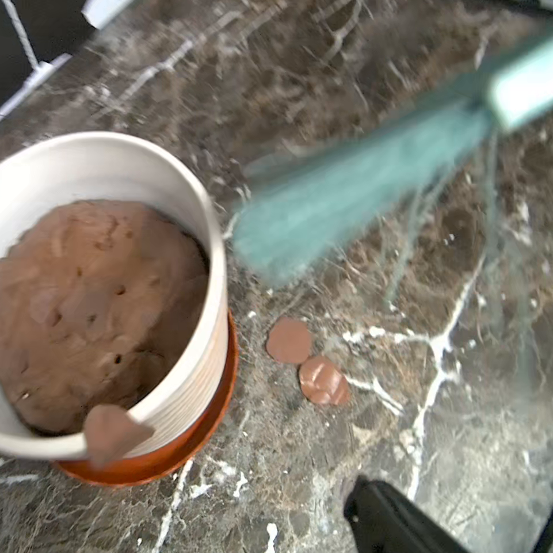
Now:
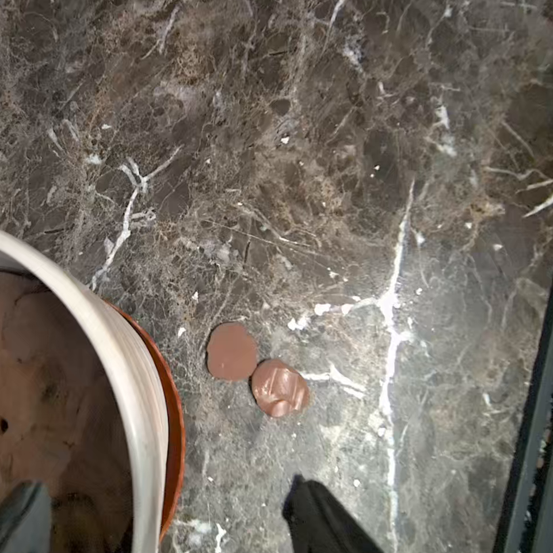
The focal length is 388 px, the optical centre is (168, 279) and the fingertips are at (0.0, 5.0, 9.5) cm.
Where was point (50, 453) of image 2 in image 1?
[146, 315]
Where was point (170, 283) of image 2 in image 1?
[252, 277]
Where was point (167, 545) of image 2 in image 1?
[195, 473]
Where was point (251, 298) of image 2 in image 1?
[316, 306]
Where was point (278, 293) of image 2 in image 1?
[340, 309]
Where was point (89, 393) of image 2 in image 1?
[182, 285]
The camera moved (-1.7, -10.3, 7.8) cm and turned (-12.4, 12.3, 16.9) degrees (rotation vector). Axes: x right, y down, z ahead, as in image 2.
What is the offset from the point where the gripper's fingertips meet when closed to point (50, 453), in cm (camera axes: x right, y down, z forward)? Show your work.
Same point in image 1: (146, 315)
Lens distortion: small
Corrected for the turn = (146, 315) rotated by (12.4, -12.3, -16.9) degrees = (60, 249)
Shift in y = 249 - 453 = -204 px
Pixels from centre = 249 - 279 = -30 px
Depth = (focal length · move down - pixels from centre · move ahead) / shift = (388 · (-10.3) - (-30) · 7.8) / (-204) = (-3996.4 - (-234)) / (-204) = -3762.4 / (-204) = 18.4 cm
Right of the camera ≈ -5.6 cm
Down from the camera ≈ 7.8 cm
Offset = (right, down, depth) - fingertips = (-5.6, 7.8, 18.4) - (0.0, 5.0, 9.5) = (-5.6, 2.8, 8.9) cm
Between the fingers? no
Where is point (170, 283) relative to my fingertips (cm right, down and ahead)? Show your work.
Same point in image 1: (252, 277)
Lens distortion: small
Corrected for the turn = (252, 277) rotated by (12.4, -12.3, -16.9) degrees = (153, 181)
Shift in y = 181 - 283 = -102 px
Pixels from centre = 181 - 279 = -98 px
Depth = (focal length · move down - pixels from centre · move ahead) / shift = (388 · (-10.3) - (-98) · 7.8) / (-102) = (-3996.4 - (-764.4)) / (-102) = -3232 / (-102) = 31.7 cm
Right of the camera = (x - centre x) · depth / focal length = (170 - 168) · 31.7 / 388 = 0.2 cm
Down from the camera = (y - centre y) · depth / focal length = (283 - 279) · 31.7 / 388 = 0.3 cm
Offset = (right, down, depth) - fingertips = (0.2, 0.3, 31.7) - (0.0, 5.0, 9.5) = (0.2, -4.7, 22.2) cm
Between the fingers? no
